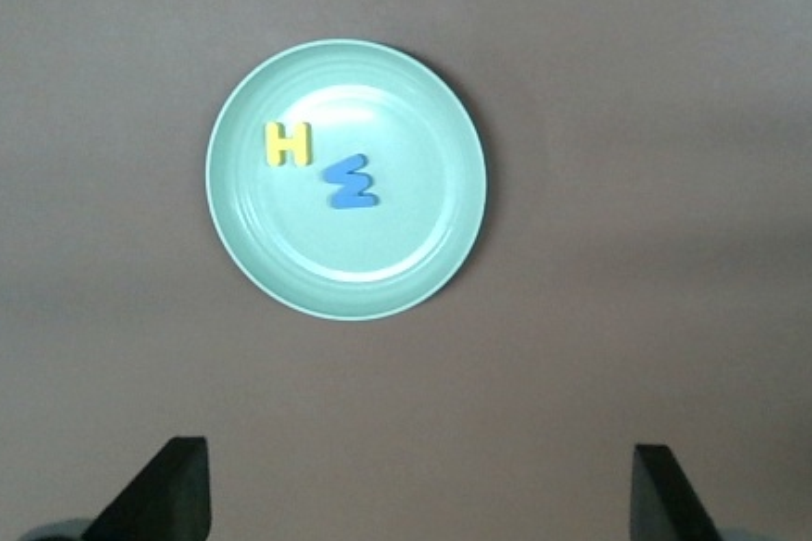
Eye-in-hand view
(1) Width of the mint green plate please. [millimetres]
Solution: Close to 199 mm.
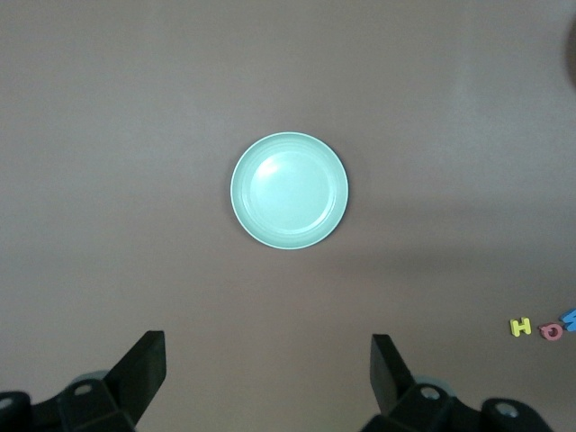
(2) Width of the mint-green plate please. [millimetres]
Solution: Close to 200 mm.
